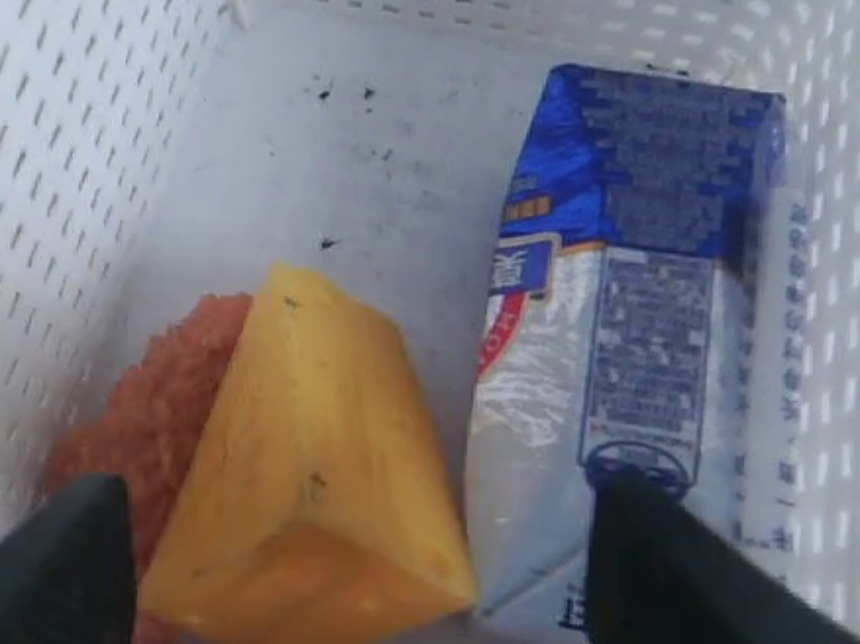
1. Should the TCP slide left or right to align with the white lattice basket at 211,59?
left
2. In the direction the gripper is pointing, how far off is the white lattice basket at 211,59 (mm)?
139 millimetres
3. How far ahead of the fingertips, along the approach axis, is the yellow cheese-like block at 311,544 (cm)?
2.0 centimetres
